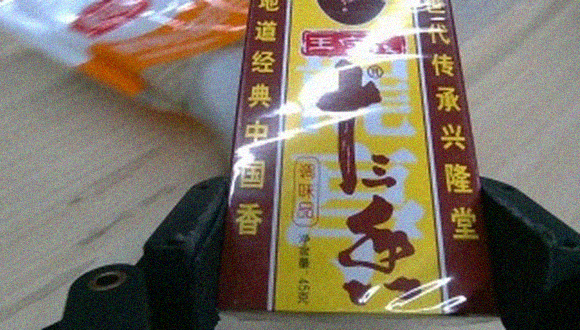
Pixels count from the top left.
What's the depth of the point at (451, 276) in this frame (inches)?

2.9

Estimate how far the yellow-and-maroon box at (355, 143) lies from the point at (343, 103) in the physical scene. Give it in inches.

0.4

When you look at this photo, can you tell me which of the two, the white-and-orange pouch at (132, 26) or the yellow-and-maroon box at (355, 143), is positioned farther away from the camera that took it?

white-and-orange pouch

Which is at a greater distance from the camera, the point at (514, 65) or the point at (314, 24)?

point at (514, 65)

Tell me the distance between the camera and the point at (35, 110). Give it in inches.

9.4

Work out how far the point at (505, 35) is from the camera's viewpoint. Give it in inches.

11.8

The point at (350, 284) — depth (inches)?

2.9

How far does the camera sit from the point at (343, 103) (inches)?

3.6

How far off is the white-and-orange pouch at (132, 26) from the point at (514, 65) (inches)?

10.2

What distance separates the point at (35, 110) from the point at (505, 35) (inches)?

13.0

